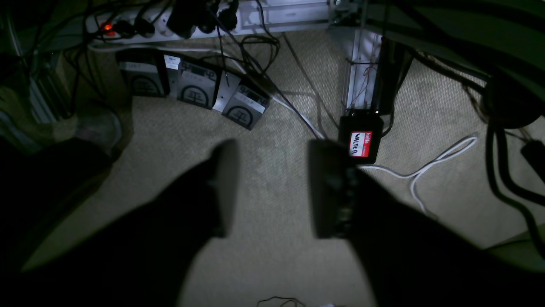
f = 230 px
What's the grasp width for the red label? Give it in m. -> 0.053
What's the z-distance of the red label from the camera? Give it in m. -> 0.564
If I drew a straight line from the power strip @ (162, 26) to the red label @ (359, 143), how long would it be? Give it in m. -> 0.486
Guess how far the power strip is from the lens. Give it in m. -> 0.434
